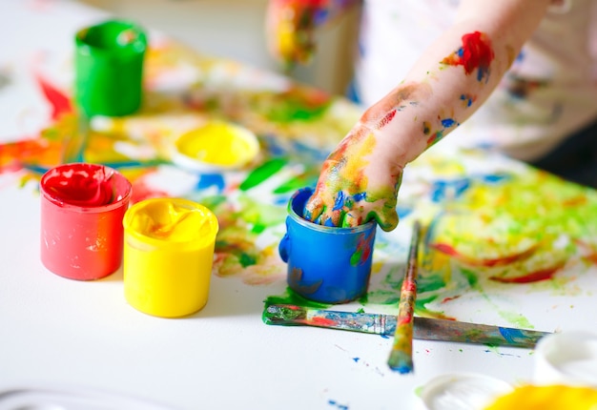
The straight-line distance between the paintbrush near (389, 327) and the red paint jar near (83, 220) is 0.19 meters.
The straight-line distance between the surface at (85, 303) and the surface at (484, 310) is 0.25 meters.
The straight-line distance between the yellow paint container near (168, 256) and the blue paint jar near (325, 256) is 0.10 meters.
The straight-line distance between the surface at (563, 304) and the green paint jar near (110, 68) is 0.37 meters.
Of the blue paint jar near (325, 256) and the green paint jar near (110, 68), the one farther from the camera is the green paint jar.
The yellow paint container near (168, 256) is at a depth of 0.70 meters.
